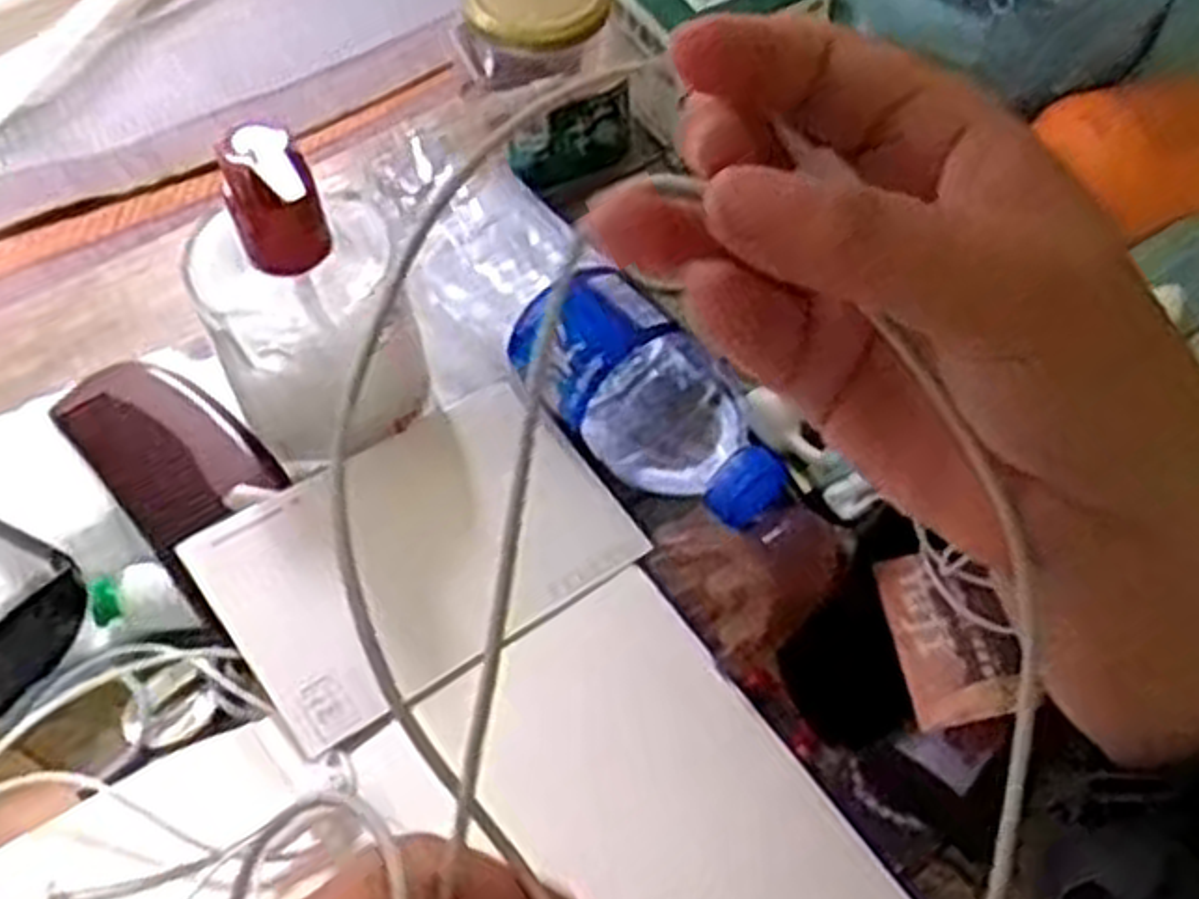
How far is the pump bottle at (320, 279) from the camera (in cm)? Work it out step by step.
Opposite edges: (228, 135), (372, 445)
Physical size ≈ 12.5 cm
Apparent size = sqrt((372 - 228)^2 + (445 - 135)^2) = 342 px
Focal length ≈ 1290 px
Depth = focal length * physical size / apparent size = 1290 * 12.5 / 342 = 47.1 cm
